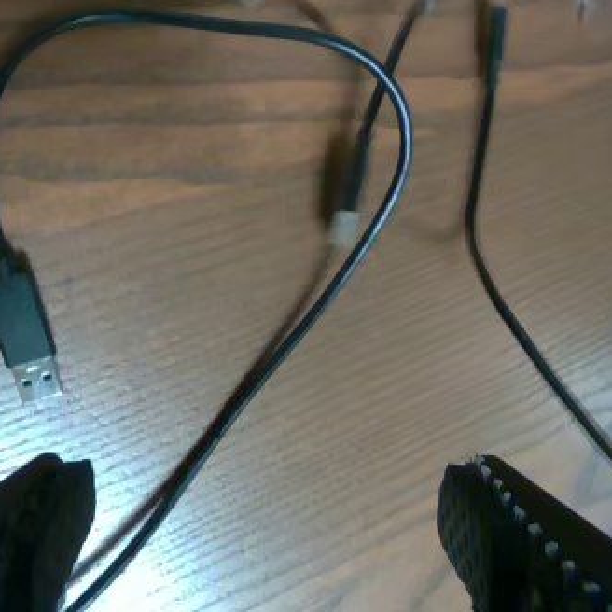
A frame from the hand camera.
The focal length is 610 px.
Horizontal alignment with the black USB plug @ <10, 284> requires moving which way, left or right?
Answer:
left
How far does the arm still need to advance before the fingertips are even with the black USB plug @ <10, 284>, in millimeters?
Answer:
approx. 92 mm
